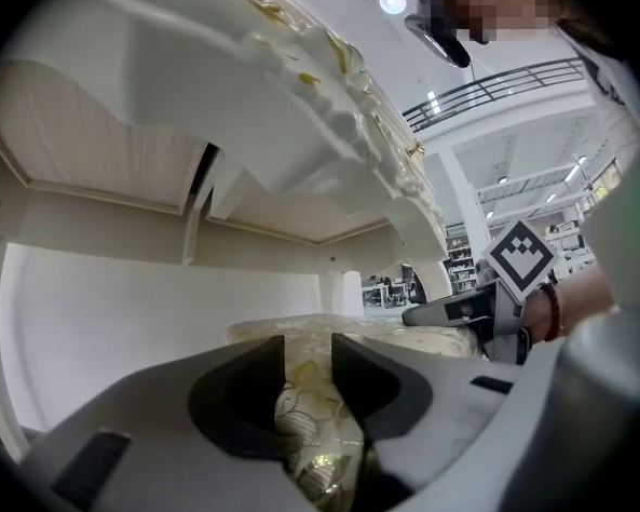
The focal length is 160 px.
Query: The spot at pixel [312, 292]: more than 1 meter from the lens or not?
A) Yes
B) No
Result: B
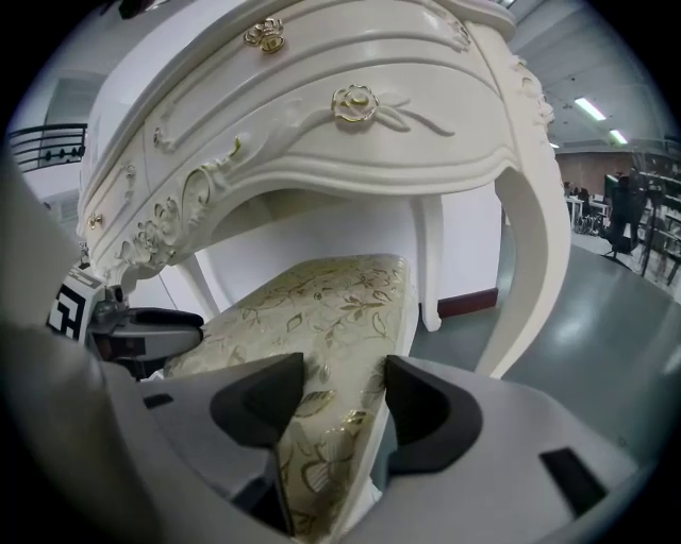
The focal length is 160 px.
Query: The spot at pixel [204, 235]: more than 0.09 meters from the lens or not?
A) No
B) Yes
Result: B
